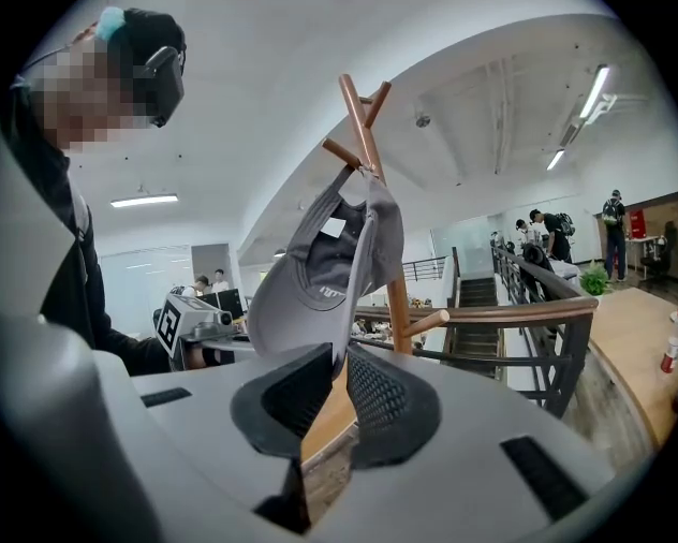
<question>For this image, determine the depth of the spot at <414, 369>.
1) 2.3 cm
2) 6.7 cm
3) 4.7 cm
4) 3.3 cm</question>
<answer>2) 6.7 cm</answer>
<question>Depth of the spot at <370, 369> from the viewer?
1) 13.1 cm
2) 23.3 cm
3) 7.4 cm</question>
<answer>3) 7.4 cm</answer>
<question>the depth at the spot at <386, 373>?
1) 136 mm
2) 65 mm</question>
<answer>2) 65 mm</answer>
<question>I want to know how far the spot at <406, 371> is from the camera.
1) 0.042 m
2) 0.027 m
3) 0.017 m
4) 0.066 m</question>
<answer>4) 0.066 m</answer>
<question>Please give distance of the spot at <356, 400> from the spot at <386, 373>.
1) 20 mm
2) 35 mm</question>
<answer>2) 35 mm</answer>
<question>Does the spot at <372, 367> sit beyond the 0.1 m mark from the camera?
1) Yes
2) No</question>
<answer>2) No</answer>
